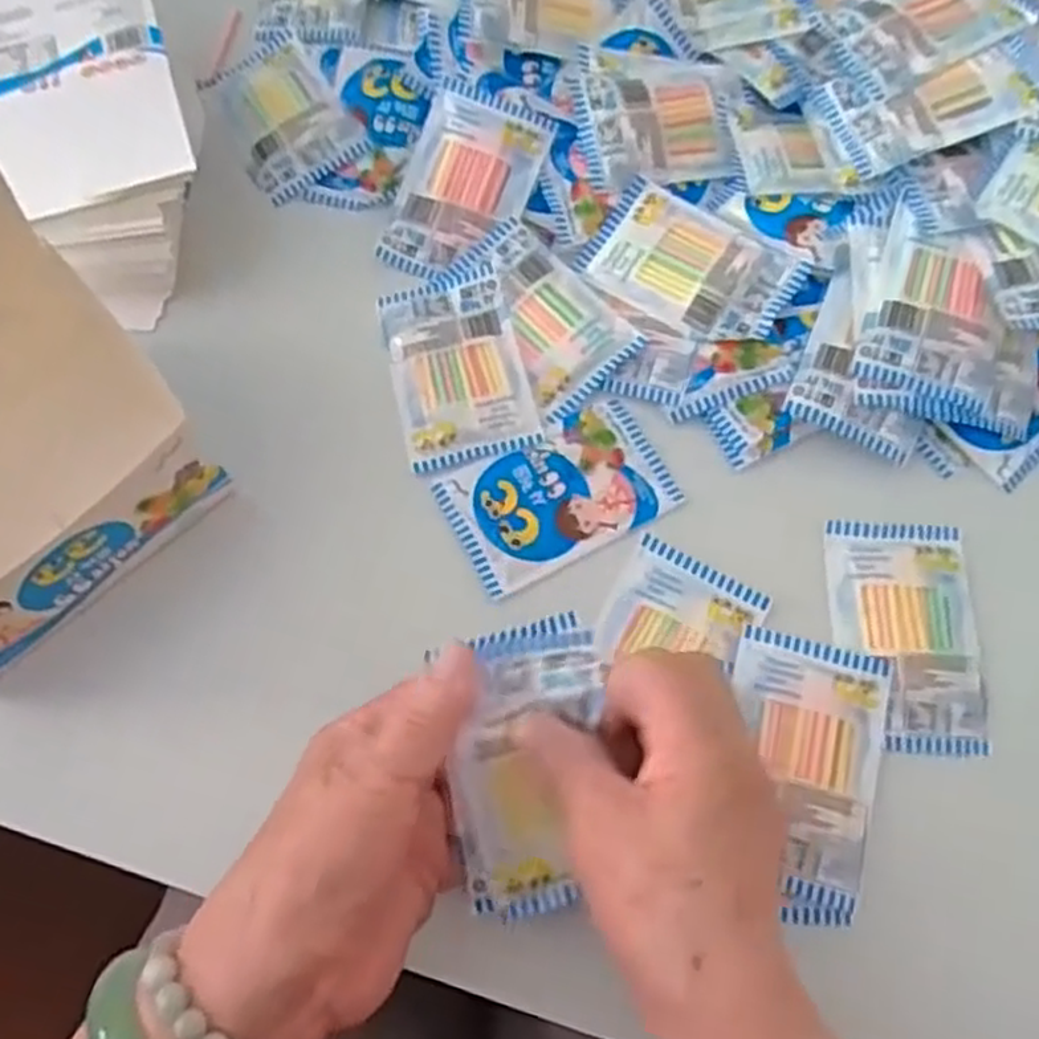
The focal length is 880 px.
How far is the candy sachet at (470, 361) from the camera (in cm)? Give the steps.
Opposite edges: (427, 285), (476, 461)
Actual size ≈ 9.0 cm
Size in pixels = √((476 − 427)² + (461 − 285)²) = 183 px
Depth = focal length × actual size / size in pixels = 880 × 9.0 / 183 = 43.3 cm
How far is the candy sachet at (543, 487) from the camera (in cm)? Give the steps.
Opposite edges: (460, 545), (652, 445)
Actual size ≈ 10.1 cm
Size in pixels = √((652 − 460)² + (545 − 445)²) = 216 px
Depth = focal length × actual size / size in pixels = 880 × 10.1 / 216 = 41.1 cm
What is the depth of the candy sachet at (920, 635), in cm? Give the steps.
Opposite edges: (889, 523), (922, 755)
Actual size ≈ 10.4 cm
Size in pixels = √((922 − 889)² + (755 − 523)²) = 234 px
Depth = focal length × actual size / size in pixels = 880 × 10.4 / 234 = 39.1 cm
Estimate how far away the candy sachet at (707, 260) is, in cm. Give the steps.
Opposite edges: (597, 232), (777, 317)
Actual size ≈ 10.1 cm
Size in pixels = √((777 − 597)² + (317 − 232)²) = 199 px
Depth = focal length × actual size / size in pixels = 880 × 10.1 / 199 = 44.7 cm
